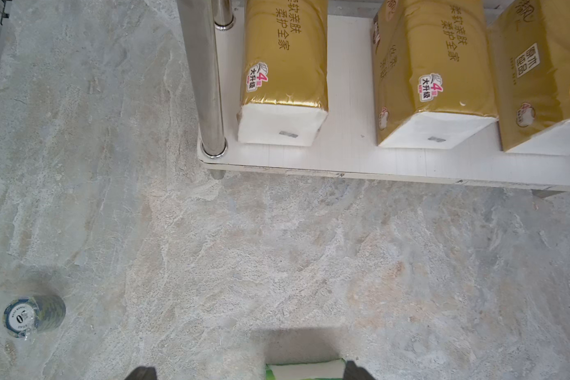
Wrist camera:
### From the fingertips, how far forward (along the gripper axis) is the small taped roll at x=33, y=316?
15 cm

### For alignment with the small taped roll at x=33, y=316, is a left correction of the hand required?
yep

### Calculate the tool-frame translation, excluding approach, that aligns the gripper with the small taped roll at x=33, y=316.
left 23 cm, down 13 cm

